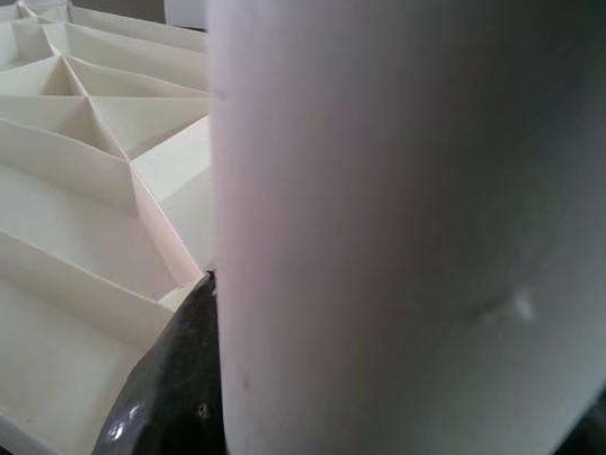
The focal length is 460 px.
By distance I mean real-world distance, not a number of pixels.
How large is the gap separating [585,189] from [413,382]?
0.097 ft

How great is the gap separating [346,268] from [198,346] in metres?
0.03

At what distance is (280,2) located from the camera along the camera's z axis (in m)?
0.04

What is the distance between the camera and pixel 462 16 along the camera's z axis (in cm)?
4.1

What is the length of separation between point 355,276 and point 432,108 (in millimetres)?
19

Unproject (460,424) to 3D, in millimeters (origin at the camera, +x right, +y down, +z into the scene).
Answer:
(21, 26, 60)

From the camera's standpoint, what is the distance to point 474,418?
6.0 centimetres

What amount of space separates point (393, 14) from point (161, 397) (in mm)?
52

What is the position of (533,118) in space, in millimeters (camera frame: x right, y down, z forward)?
(21, -10, 42)

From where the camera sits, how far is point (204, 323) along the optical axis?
2.64 inches

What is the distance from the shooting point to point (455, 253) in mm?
47

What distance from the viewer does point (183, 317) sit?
0.07 m

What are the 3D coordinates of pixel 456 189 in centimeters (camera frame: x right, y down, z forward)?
(1.5, -0.4, 4.5)

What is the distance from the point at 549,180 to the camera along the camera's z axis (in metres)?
0.04

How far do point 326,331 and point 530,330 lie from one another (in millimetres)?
24

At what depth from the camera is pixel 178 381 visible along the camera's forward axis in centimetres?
6.0

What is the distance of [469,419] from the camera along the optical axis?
6.0 centimetres
